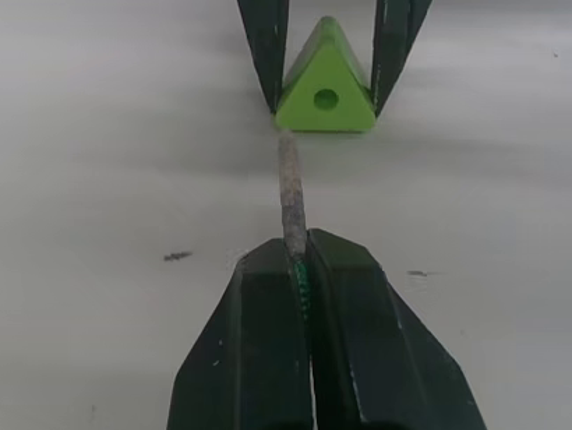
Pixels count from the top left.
The picture puts the spot at pixel <542, 84> at a depth of 19.6 centimeters.
As the crow flies, the spot at pixel <398, 210> to the spot at pixel <441, 367> is 8.8 centimeters.
The picture puts the spot at pixel <274, 30> at a depth of 17.0 centimeters.
The picture puts the spot at pixel <214, 239> at a depth of 14.4 centimeters.
The spot at pixel <441, 367> has a depth from the camera of 6.7 centimeters.
Measured from the camera, the spot at pixel <398, 210> is 15.2 centimeters away.
Relative to the camera, the spot at pixel <96, 372> sits at a depth of 11.6 centimeters.
The estimated depth of the spot at pixel <564, 41> from the camera is 22.0 centimeters.
